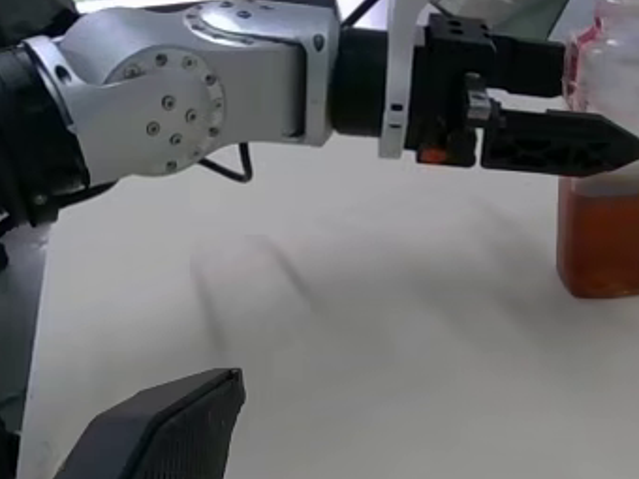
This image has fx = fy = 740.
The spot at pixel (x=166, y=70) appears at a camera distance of 31.5 cm.
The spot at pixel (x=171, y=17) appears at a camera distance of 33.6 cm.
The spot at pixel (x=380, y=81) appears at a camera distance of 33.6 cm.
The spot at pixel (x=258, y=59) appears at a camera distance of 32.7 cm.
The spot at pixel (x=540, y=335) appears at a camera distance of 35.6 cm.
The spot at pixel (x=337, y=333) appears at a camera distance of 38.1 cm.
